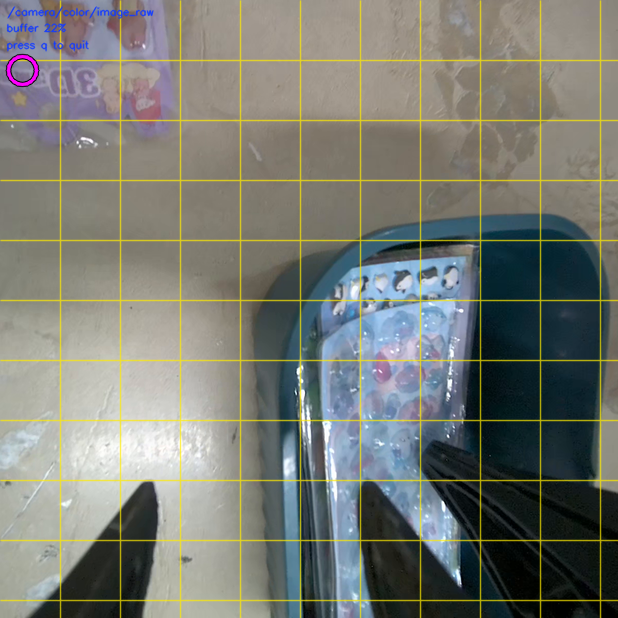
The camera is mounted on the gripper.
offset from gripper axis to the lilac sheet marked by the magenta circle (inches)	left: 3.5; up: 4.0
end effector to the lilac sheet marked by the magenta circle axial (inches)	3.5
